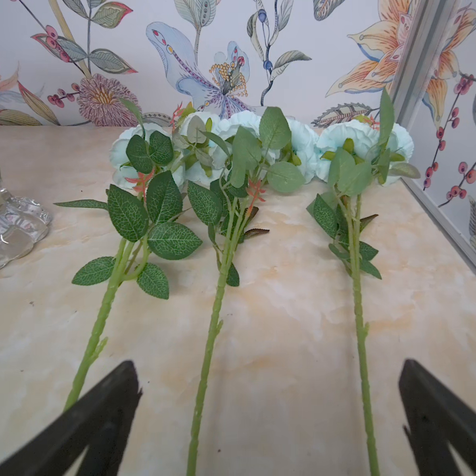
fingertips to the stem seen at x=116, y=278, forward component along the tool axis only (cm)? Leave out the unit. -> 8.5
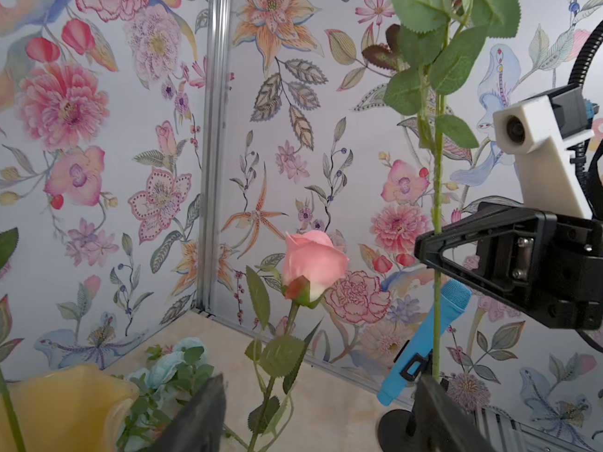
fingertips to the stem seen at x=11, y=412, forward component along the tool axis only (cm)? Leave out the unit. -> 13.7
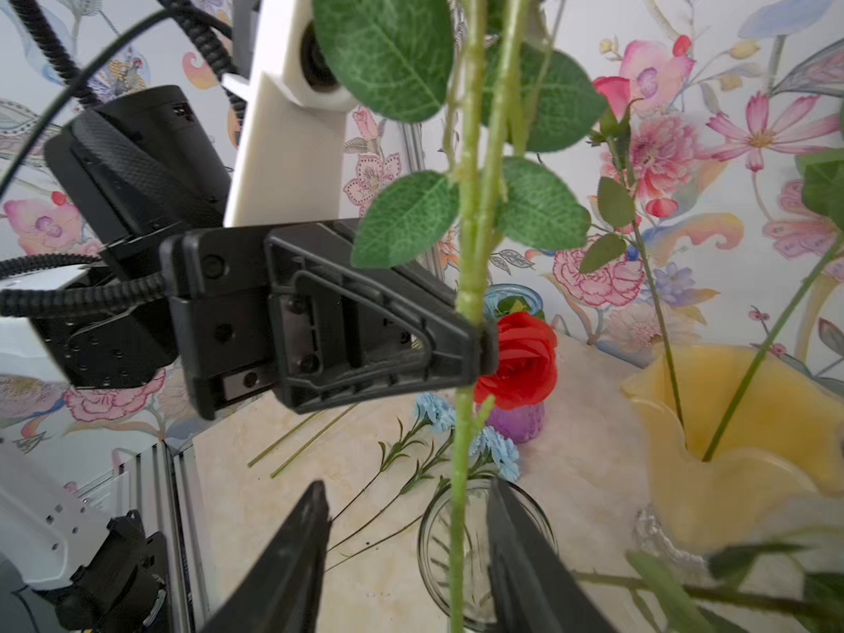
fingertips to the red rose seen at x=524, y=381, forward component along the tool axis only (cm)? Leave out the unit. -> 16.2
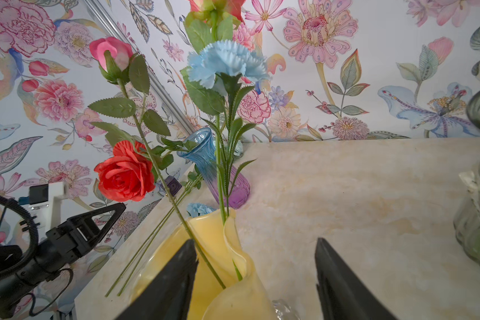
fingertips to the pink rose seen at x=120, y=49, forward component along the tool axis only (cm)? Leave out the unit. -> 23.2
